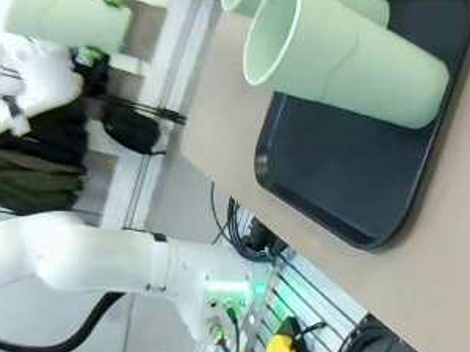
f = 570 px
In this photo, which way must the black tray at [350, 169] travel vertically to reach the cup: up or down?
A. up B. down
A.
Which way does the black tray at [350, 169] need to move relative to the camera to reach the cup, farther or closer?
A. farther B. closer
B.
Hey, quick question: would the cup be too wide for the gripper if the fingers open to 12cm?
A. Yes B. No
B.
